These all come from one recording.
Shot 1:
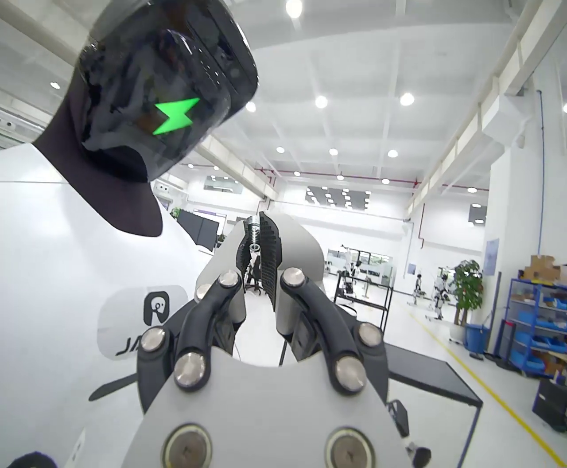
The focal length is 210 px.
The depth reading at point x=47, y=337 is 0.14 m.
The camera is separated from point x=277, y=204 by 7.62 m.
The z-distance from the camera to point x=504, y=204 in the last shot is 3.45 m.
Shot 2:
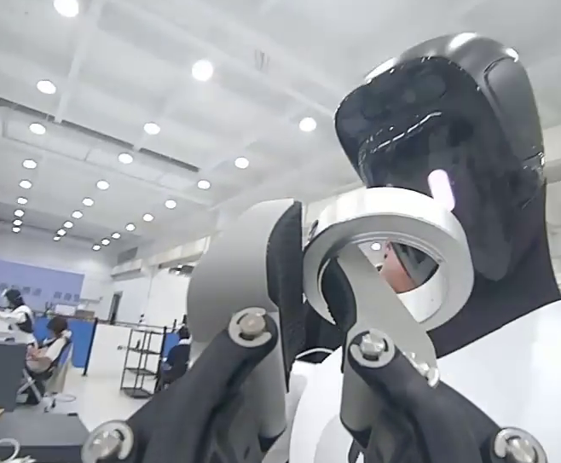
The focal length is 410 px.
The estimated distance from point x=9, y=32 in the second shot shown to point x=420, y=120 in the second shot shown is 8.56 m.
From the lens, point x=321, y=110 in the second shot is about 7.25 m away.
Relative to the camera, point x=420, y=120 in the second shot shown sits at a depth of 0.33 m.
